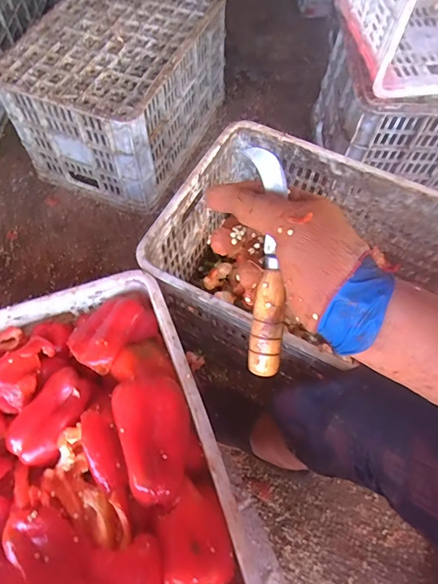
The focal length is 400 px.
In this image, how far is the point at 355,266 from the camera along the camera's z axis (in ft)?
0.89

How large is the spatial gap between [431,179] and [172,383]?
764 mm

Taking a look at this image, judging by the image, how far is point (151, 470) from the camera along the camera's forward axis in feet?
1.49

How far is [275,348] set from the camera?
1.053 feet

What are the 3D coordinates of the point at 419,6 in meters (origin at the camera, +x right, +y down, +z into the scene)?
(0.429, -0.613, 0.858)

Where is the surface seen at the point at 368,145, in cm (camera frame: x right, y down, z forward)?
(31.0, -30.4, 83.5)

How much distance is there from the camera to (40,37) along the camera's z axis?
2.725ft

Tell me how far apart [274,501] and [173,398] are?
352 millimetres

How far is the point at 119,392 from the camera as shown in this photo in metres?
0.50

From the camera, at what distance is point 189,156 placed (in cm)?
105.6

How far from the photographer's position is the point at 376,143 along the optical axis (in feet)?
2.73

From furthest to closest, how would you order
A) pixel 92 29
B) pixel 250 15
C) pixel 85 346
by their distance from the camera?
pixel 250 15
pixel 92 29
pixel 85 346

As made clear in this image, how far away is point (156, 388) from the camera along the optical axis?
500 mm

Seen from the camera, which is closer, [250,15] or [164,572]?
[164,572]

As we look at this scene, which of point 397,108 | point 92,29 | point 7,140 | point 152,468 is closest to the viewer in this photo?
point 152,468

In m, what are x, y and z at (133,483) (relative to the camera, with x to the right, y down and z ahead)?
(-0.095, 0.210, 0.448)

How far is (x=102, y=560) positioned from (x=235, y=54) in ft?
4.38

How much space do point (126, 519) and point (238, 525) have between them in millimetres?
122

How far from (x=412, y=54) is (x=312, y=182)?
1.098ft

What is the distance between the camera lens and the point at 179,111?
91.5 centimetres

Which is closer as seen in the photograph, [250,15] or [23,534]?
[23,534]

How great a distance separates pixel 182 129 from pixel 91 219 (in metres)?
0.31

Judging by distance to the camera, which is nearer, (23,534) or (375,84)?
(23,534)
